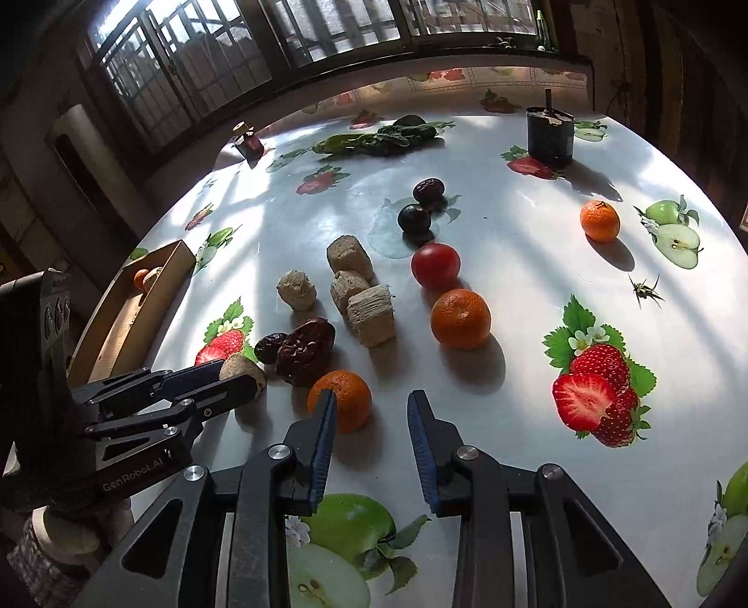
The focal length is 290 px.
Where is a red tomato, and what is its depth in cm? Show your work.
Pixel: (435, 264)
Endpoints: (411, 266), (460, 266)
Apparent size = 460 - 411 = 49 px
Real size: about 3.1 cm
Distance from the camera = focal length * real size / apparent size = 290 * 3.1 / 49 = 18.3 cm
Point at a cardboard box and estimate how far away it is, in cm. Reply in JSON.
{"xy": [123, 347], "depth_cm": 21.3}
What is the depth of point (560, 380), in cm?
12.7
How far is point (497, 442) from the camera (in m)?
0.12
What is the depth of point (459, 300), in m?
0.14
